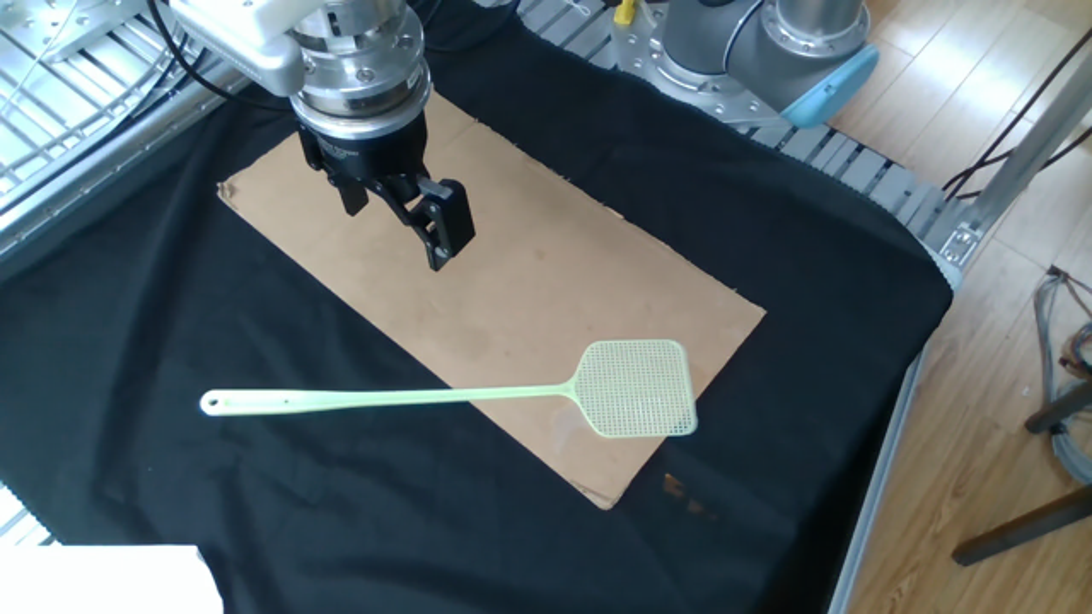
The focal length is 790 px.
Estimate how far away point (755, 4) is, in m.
0.888
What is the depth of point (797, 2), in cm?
79.1
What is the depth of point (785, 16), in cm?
81.7
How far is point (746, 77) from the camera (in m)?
0.918
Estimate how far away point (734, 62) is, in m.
0.918
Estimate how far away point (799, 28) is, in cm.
81.3
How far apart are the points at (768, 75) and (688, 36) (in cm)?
12.5
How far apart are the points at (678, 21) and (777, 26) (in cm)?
15.3
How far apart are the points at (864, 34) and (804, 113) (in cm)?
9.8
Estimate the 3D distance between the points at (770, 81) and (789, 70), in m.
0.034
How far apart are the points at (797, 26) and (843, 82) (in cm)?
8.4
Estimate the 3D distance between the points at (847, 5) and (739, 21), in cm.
14.6
